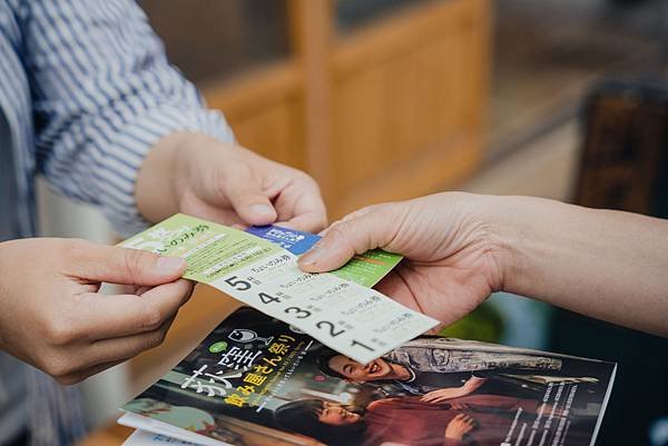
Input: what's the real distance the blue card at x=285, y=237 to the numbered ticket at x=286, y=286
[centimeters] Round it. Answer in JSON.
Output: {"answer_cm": 7}
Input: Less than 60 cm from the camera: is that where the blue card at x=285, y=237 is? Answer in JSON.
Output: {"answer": false}
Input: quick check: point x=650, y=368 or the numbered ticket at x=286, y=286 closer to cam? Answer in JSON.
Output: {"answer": "numbered ticket at x=286, y=286"}
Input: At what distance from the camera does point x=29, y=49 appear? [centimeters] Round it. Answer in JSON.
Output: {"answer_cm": 93}
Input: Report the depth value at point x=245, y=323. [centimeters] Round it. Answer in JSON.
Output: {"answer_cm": 77}
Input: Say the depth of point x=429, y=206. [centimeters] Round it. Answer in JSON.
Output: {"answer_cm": 80}
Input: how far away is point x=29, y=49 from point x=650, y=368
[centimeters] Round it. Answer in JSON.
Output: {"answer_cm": 58}
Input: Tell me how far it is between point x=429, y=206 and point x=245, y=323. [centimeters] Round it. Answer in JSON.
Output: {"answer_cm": 14}
